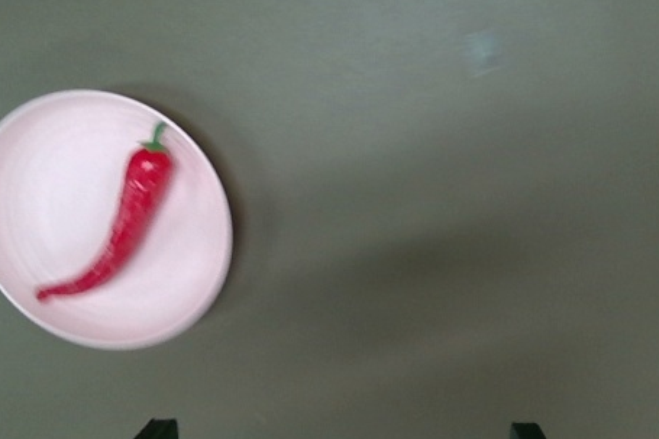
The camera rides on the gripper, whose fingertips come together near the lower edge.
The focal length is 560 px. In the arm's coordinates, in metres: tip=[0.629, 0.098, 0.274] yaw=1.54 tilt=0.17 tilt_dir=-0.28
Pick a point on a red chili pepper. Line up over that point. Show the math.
Red chili pepper: at (148, 174)
Where the gripper would land: (384, 208)
Offset right in the image ≈ -0.171 m
Offset up in the image ≈ 0.033 m
Image right, in the arm's axes = (cos(yaw), sin(yaw)) = (cos(1.54), sin(1.54)) = (0.031, 1.000)
Image up, in the arm's axes = (-sin(yaw), cos(yaw)) = (-1.000, 0.031)
Move = offset right × image right + offset up × image up = -0.171 × (0.031, 1.000) + 0.033 × (-1.000, 0.031) = (-0.038, -0.170) m
Target = tip + move = (0.629, 0.098) + (-0.038, -0.170) = (0.591, -0.072) m
Distance to move = √((-0.038)² + (-0.170)²) = 0.174 m
Lined up before the move (within 0.02 m)? 0.174 ≥ 0.02, so no
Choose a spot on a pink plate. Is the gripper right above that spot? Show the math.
Pink plate: at (48, 170)
Where the gripper would land: (384, 208)
Offset right in the image ≈ -0.257 m
Offset up in the image ≈ 0.035 m
Image right, in the arm's axes = (cos(yaw), sin(yaw)) = (cos(1.54), sin(1.54)) = (0.031, 1.000)
Image up, in the arm's axes = (-sin(yaw), cos(yaw)) = (-1.000, 0.031)
Move = offset right × image right + offset up × image up = -0.257 × (0.031, 1.000) + 0.035 × (-1.000, 0.031) = (-0.043, -0.256) m
Target = tip + move = (0.629, 0.098) + (-0.043, -0.256) = (0.586, -0.158) m
Distance to move = √((-0.043)² + (-0.256)²) = 0.260 m
Lined up (within 0.02 m)? 0.260 ≥ 0.02, so no
